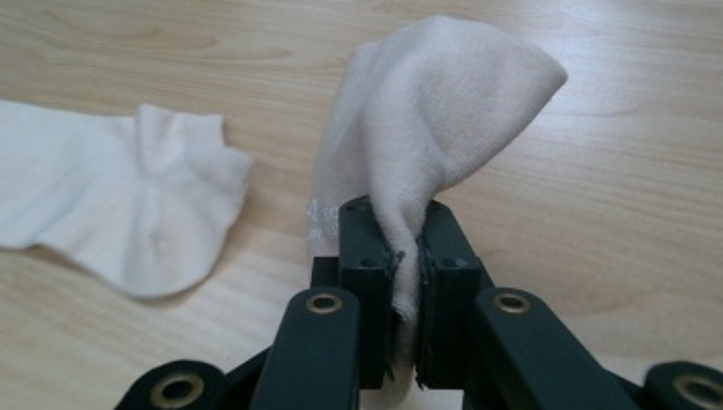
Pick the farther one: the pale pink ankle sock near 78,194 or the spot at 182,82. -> Looks like the spot at 182,82.
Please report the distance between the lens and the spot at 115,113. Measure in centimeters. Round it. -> Roughly 23 centimeters from the viewpoint.
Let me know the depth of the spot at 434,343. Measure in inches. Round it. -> The spot at 434,343 sits about 3 inches away.
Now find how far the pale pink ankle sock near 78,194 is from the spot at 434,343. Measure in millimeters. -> ~181 millimeters
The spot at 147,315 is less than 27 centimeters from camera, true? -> Yes
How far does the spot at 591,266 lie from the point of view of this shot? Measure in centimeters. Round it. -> Roughly 16 centimeters.
